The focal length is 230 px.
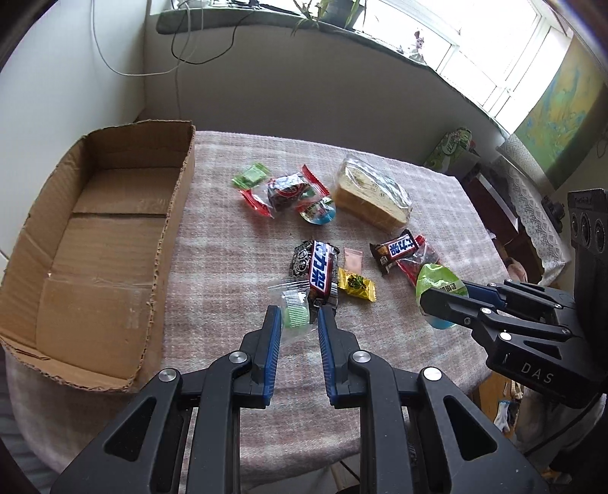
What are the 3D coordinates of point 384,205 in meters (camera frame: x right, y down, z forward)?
(0.102, -0.057, 0.263)

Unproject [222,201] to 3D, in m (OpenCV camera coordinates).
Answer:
(-0.086, -0.057, 0.246)

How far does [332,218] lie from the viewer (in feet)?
0.826

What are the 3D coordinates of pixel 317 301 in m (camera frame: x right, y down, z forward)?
(0.016, 0.044, 0.204)

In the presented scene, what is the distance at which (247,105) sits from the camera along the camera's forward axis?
0.594 m

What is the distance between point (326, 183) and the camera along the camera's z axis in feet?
1.015

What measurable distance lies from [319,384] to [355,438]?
6.5cm

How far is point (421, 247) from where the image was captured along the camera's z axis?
0.834ft

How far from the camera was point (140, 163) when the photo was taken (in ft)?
0.753

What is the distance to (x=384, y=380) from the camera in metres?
0.065

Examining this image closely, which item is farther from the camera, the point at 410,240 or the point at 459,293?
the point at 410,240

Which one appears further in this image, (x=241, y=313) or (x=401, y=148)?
(x=401, y=148)

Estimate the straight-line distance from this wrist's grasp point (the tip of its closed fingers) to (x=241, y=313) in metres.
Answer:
0.079

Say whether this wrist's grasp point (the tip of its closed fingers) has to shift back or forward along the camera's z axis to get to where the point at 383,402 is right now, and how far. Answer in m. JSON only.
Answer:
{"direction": "back", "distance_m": 0.074}

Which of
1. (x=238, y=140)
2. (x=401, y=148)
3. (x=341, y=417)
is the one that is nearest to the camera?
(x=341, y=417)

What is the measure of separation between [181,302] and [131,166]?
19.8cm

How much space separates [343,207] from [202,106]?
58.3 cm

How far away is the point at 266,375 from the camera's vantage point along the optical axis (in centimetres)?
7.3

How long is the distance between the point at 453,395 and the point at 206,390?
8.0 cm

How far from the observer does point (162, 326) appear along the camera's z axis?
156 millimetres

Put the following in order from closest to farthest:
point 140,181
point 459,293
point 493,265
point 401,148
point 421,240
point 459,293
point 140,181
point 421,240
point 493,265
point 401,148

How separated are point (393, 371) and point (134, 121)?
2.559ft

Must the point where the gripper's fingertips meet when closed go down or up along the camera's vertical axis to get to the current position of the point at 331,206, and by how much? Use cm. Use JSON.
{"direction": "up", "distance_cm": 8.7}

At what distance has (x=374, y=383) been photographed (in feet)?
0.211

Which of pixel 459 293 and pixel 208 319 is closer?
pixel 459 293

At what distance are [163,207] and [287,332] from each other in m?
0.187

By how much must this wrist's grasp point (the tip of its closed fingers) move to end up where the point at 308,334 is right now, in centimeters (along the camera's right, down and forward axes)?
(0.8, 3.7, 6.5)
